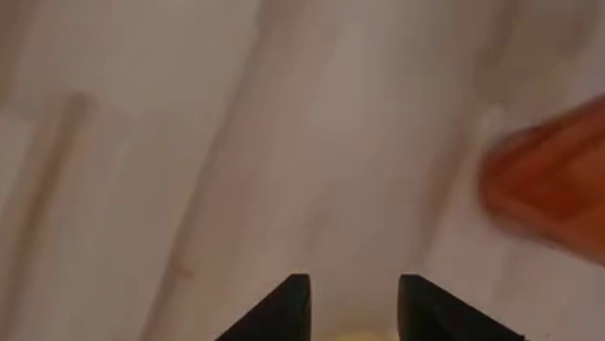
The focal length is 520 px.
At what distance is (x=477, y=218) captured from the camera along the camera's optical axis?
30.4cm

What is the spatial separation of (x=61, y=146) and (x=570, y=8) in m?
0.304

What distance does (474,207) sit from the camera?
304 millimetres

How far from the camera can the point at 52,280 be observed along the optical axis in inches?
11.02

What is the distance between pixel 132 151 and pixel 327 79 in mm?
115

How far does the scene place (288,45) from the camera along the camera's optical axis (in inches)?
11.73

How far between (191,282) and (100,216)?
61mm

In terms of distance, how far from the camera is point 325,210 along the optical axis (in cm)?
29.6

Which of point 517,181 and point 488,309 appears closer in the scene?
point 517,181

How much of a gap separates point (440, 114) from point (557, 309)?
0.458ft

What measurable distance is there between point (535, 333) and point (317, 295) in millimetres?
137

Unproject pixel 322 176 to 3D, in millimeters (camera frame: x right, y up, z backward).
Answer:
(11, -4, -297)

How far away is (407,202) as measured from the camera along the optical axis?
30.1 cm

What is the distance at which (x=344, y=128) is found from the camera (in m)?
0.299

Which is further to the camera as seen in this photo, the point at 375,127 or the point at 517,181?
the point at 375,127

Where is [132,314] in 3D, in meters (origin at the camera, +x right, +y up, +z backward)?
(-0.094, -0.080, -0.283)

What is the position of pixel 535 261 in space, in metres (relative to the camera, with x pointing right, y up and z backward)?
(0.141, -0.055, -0.307)

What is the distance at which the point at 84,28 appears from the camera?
0.288 m

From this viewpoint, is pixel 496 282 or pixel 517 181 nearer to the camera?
pixel 517 181

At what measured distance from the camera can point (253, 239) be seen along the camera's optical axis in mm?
291

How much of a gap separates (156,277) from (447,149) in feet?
0.596
